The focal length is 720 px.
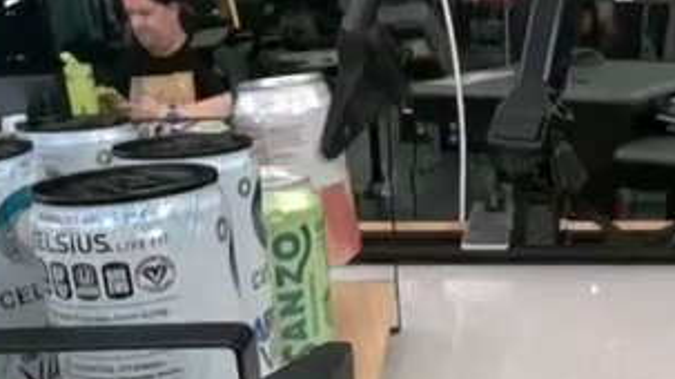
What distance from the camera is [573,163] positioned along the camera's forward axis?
709 mm

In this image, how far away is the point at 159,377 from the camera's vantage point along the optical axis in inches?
8.98

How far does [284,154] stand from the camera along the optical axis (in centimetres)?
44.6

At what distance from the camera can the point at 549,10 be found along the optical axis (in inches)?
28.06

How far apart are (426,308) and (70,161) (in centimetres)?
34.5

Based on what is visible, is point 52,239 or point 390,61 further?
point 390,61

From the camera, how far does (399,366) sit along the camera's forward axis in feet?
1.742

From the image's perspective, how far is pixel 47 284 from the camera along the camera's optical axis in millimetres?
231

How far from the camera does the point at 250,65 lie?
1.676 feet

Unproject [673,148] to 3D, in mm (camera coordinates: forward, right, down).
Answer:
(982, 485, -62)

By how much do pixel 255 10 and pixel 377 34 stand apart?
92mm

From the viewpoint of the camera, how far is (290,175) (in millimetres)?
448

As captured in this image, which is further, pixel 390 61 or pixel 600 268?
pixel 600 268

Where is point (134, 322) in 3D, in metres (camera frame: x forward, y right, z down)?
(0.222, -0.058, 0.039)

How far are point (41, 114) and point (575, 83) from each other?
79.19 inches

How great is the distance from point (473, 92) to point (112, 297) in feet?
3.143

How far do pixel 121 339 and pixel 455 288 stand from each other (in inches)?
19.56

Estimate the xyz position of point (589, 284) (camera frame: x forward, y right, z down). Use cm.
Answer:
(65.8, 24.0, 9.0)

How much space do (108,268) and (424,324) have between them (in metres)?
0.415

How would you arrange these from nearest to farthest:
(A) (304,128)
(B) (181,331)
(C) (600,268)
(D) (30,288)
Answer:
(B) (181,331)
(D) (30,288)
(A) (304,128)
(C) (600,268)

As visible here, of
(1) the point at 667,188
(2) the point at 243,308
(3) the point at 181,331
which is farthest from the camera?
(1) the point at 667,188

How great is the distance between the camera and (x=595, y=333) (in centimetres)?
55.4

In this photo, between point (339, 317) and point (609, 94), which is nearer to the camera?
point (339, 317)
